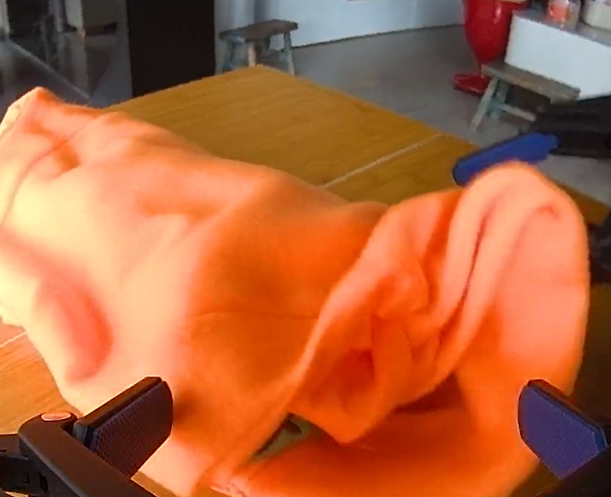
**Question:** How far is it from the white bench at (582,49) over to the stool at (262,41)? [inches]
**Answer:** Approximately 47.6 inches.

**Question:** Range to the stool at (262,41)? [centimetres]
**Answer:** Approximately 204.2 centimetres.

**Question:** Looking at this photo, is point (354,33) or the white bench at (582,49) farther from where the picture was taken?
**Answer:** Point (354,33).

